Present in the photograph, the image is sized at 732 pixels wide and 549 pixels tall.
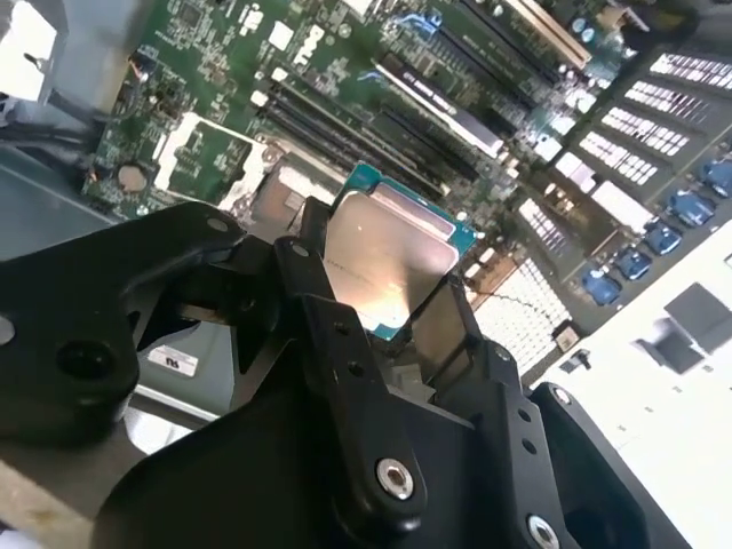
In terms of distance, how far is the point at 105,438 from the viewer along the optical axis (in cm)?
6.1

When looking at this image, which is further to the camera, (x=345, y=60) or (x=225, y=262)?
(x=345, y=60)

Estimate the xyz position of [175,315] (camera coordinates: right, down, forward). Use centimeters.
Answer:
(-4.2, 0.9, 9.9)

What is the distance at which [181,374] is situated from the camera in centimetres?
29.1

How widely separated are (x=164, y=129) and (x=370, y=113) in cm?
14.9

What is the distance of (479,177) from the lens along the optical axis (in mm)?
350

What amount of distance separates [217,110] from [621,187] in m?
0.271

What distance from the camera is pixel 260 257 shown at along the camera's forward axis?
0.114 m

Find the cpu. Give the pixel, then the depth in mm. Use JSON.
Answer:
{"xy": [383, 261], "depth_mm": 144}

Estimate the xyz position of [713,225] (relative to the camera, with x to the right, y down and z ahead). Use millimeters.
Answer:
(169, -23, 218)

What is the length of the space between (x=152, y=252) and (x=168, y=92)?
268mm

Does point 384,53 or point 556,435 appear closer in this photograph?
point 556,435

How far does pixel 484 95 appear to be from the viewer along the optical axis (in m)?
0.318

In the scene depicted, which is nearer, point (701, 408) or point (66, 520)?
point (66, 520)

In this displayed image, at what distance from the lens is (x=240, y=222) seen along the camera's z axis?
364 mm

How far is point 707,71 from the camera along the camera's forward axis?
25.5cm

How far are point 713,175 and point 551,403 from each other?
0.648ft

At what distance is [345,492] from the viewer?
5.9 cm
